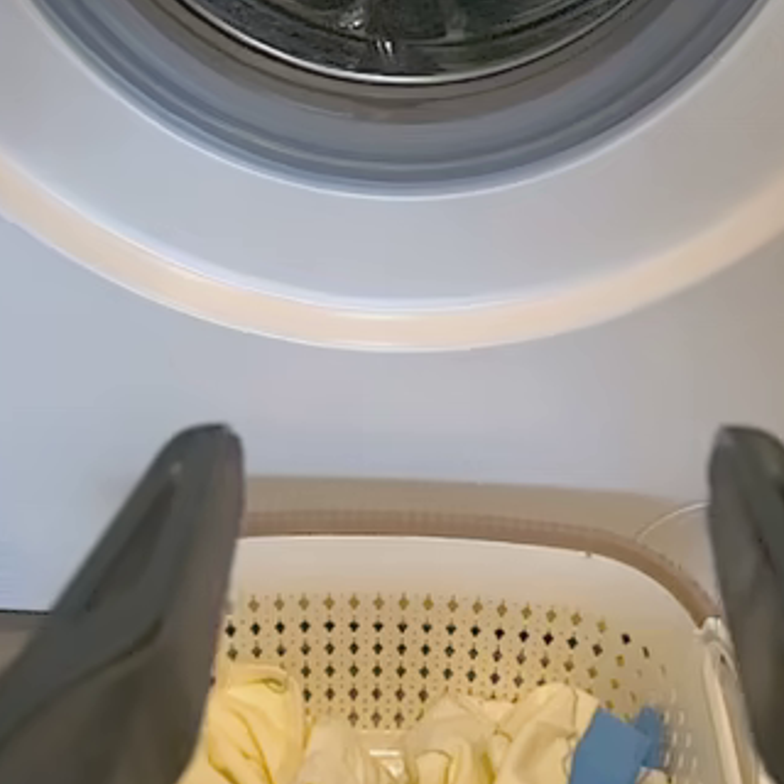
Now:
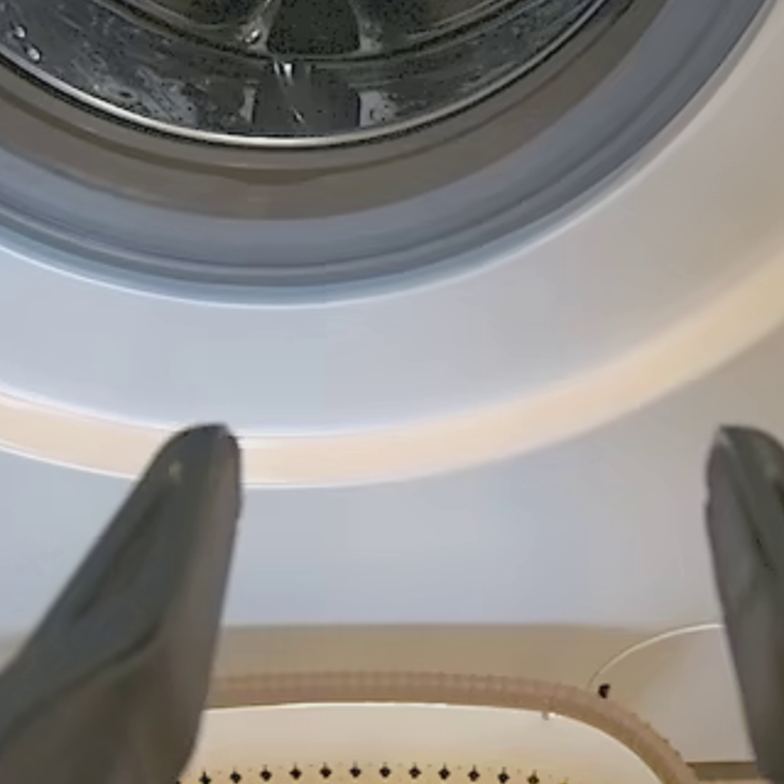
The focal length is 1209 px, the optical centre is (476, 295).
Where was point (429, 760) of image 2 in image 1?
[489, 597]
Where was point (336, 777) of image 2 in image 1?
[412, 609]
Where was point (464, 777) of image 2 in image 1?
[518, 614]
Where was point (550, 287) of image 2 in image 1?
[606, 191]
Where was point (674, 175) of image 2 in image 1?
[709, 100]
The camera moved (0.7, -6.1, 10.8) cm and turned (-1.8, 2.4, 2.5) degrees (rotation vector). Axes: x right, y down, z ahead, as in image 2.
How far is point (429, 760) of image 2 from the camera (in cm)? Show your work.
Same point in image 1: (489, 597)
Lens distortion: small
Without the rotation = (489, 597) rotated by (1.8, -2.4, -2.5) degrees = (451, 557)
Parallax in y = 557 − 760 = -203 px
Pixels from centre = 557 − 295 = 262 px
Depth = (focal length × move down − pixels from centre × move ahead) ÷ parallax = (1209 × (-6.1) − 262 × 10.8) ÷ (-203) = (-7374.9 − 2829.6) ÷ (-203) = -10204.5 ÷ (-203) = 50.3 cm
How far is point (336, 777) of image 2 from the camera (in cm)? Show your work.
Same point in image 1: (412, 609)
Lens distortion: small
Without the rotation = (412, 609) rotated by (1.8, -2.4, -2.5) degrees = (375, 573)
Parallax in y = 573 − 777 = -204 px
Pixels from centre = 573 − 295 = 278 px
Depth = (focal length × move down − pixels from centre × move ahead) ÷ parallax = (1209 × (-6.1) − 278 × 10.8) ÷ (-204) = (-7374.9 − 3002.4) ÷ (-204) = -10377.3 ÷ (-204) = 50.9 cm
